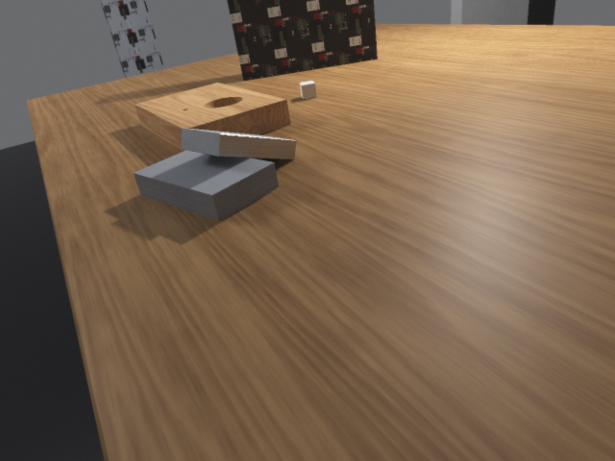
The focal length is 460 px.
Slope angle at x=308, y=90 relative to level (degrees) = 90
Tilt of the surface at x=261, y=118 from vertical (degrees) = 0
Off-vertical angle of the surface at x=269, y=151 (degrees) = 0
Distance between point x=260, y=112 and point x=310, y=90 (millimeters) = 149
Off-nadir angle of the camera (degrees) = 61
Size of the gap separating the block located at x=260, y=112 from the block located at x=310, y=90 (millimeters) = 75
